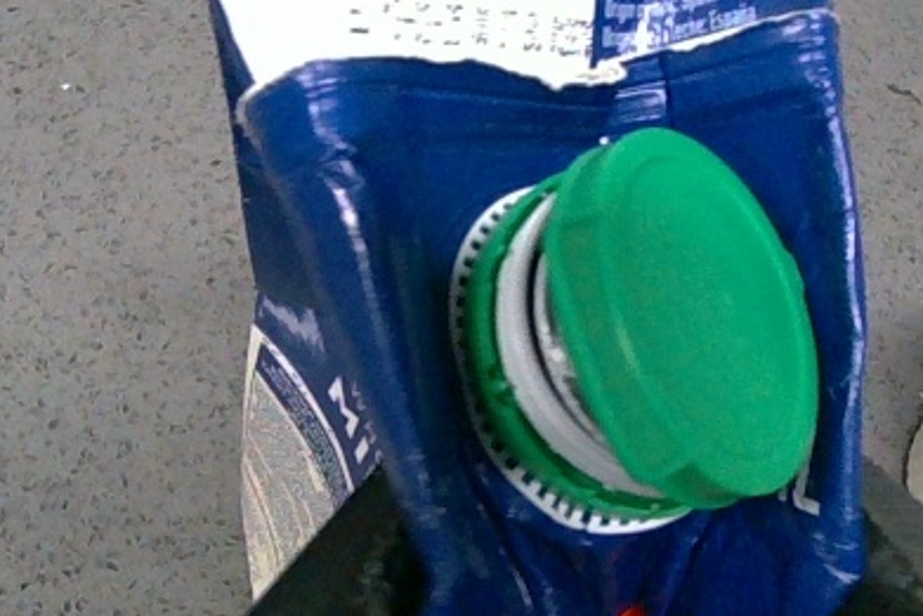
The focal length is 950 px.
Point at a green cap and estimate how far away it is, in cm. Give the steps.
Position in the image: (678, 317)
Edge pixels: (625, 140), (744, 496)
Size in pixels = √((744 - 625)² + (496 - 140)²) = 375 px
Physical size ≈ 2.8 cm
Depth = focal length × physical size / size in pixels = 950 × 2.8 / 375 = 7.1 cm
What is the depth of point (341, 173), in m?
0.071
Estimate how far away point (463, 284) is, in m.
0.076
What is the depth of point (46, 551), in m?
0.231
